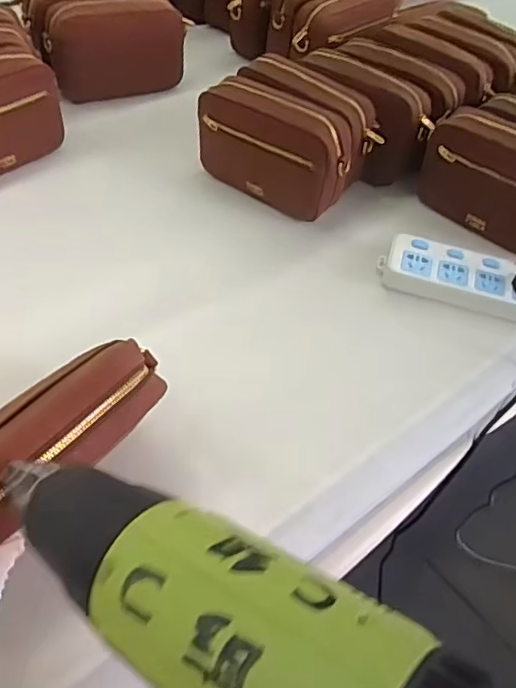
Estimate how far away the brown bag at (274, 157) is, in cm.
71.0
